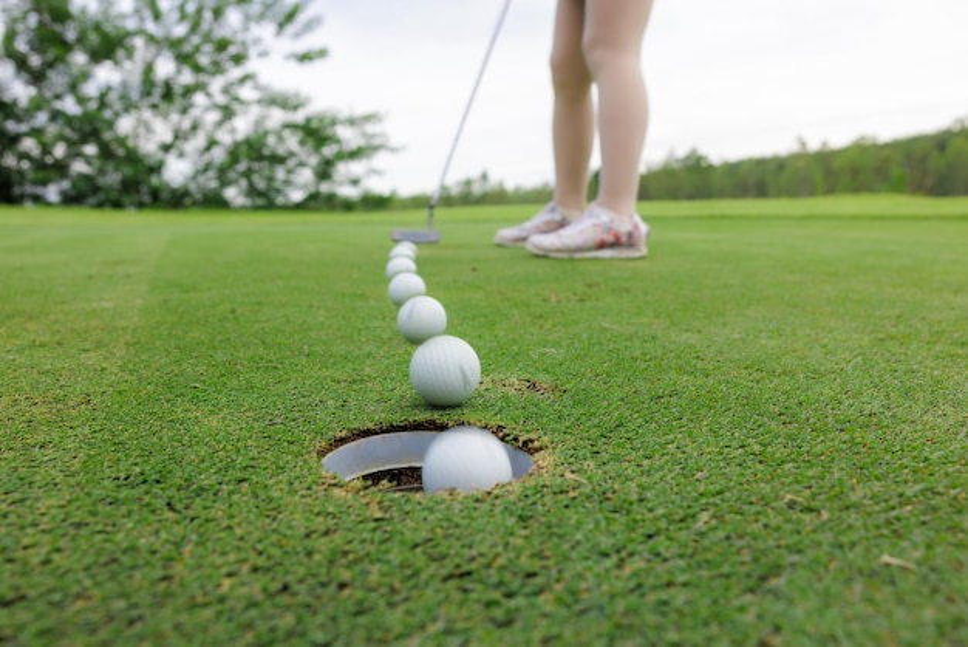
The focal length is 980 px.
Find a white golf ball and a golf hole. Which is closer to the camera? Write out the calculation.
White golf ball: at (466, 462), depth ~ 48.5 cm
Golf hole: at (404, 455), depth ~ 57.1 cm
Comparison: 48.5 < 57.1
Closer: white golf ball
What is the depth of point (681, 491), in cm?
46.6
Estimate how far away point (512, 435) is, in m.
0.545
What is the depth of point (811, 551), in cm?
41.7
